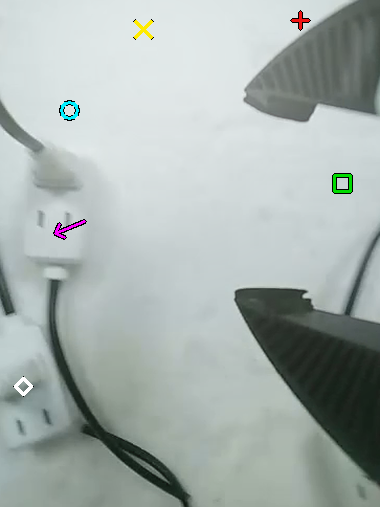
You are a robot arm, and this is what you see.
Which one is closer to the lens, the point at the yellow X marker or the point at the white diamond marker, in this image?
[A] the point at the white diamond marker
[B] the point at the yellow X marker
[A]
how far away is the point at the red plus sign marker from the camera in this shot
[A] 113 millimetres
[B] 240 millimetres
[B]
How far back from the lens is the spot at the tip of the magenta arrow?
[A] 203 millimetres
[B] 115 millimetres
[A]
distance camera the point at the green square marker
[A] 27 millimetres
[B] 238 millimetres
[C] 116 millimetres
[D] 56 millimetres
[B]
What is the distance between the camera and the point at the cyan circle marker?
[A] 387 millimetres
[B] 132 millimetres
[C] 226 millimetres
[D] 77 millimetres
[C]
